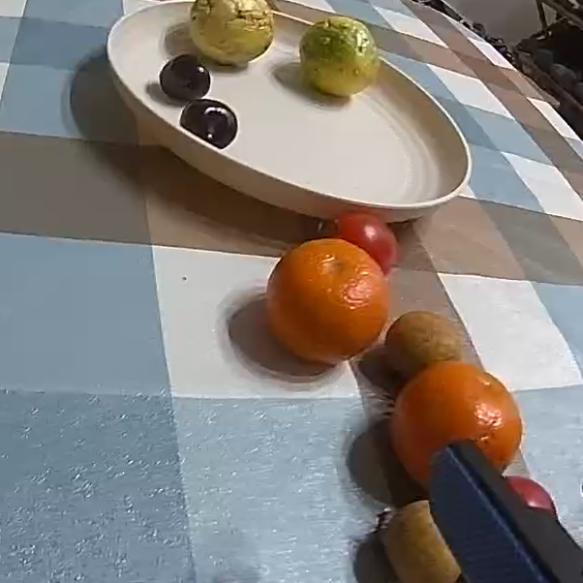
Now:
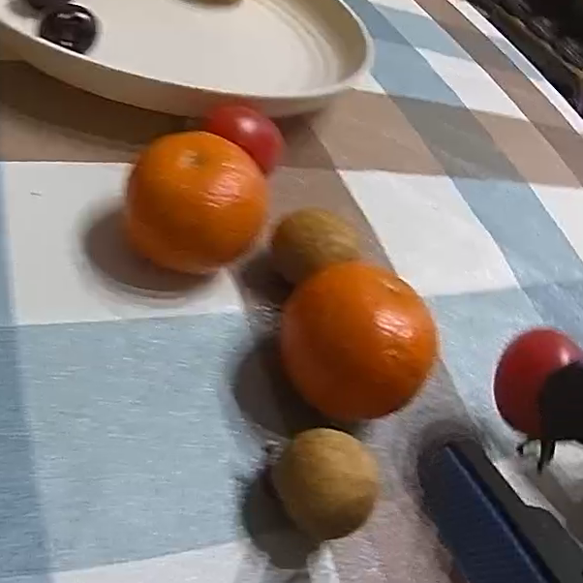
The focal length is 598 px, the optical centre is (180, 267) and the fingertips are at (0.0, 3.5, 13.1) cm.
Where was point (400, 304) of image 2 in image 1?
[493, 398]
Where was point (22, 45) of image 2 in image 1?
[166, 133]
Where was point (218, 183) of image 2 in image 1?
[355, 288]
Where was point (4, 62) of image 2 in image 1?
[146, 147]
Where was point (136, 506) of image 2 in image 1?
[269, 557]
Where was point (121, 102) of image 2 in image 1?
[254, 198]
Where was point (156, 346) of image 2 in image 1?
[289, 423]
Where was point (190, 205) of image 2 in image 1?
[331, 306]
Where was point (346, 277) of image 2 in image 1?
[451, 374]
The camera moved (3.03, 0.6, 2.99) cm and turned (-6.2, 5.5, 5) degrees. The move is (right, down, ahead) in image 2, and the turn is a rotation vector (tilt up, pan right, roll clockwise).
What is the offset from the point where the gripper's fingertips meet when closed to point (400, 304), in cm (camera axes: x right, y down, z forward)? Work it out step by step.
Same point in image 1: (493, 398)
Lens distortion: too large to triangulate
Depth ≈ 16.5 cm
Right of the camera ≈ 6.4 cm
Down from the camera ≈ 1.1 cm
Offset = (right, down, depth) - fingertips = (6.4, 1.1, 16.5) - (0.0, 3.5, 13.1) = (6.4, -2.4, 3.4) cm
Between the fingers? no
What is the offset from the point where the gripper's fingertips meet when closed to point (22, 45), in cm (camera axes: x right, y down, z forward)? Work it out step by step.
Same point in image 1: (166, 133)
Lens distortion: too large to triangulate
Depth ≈ 23.2 cm
Right of the camera ≈ -6.6 cm
Down from the camera ≈ -9.3 cm
Offset = (right, down, depth) - fingertips = (-6.6, -9.3, 23.2) - (0.0, 3.5, 13.1) = (-6.6, -12.8, 10.1) cm
Between the fingers? no
